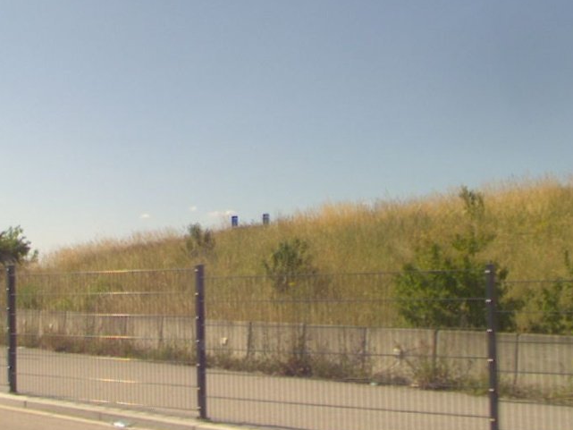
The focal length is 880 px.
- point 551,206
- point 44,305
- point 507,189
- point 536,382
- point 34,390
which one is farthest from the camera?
point 507,189

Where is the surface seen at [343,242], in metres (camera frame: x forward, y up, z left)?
(19.76, -0.60, -1.20)

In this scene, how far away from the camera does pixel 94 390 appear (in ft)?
33.4

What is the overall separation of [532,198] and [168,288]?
9.02 m

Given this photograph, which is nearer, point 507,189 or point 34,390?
point 34,390

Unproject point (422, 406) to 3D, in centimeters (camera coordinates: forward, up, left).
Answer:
(993, -202, -145)

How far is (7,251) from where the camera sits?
243 ft

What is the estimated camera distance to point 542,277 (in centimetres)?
1665

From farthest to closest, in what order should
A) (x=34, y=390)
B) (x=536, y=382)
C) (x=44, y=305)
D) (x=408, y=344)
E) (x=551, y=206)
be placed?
(x=551, y=206) > (x=44, y=305) > (x=408, y=344) > (x=536, y=382) > (x=34, y=390)

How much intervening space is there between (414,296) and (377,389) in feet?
6.89

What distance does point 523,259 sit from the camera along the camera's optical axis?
56.5 feet

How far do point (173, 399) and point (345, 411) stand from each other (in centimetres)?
189

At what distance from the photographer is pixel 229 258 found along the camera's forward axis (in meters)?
22.5

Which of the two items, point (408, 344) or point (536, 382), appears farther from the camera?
point (408, 344)

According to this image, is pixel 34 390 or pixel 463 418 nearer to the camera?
pixel 463 418

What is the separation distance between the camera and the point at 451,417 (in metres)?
9.11

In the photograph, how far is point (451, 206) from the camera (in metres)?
23.2

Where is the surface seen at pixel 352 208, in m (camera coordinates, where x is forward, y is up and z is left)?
(25.67, 0.17, -1.79)

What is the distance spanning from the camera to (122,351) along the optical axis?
48.5 ft

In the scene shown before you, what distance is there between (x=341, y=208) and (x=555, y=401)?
15.5 metres

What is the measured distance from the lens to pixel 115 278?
74.5 ft

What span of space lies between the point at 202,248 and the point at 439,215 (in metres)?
6.22

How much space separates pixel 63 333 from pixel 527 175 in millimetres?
15539
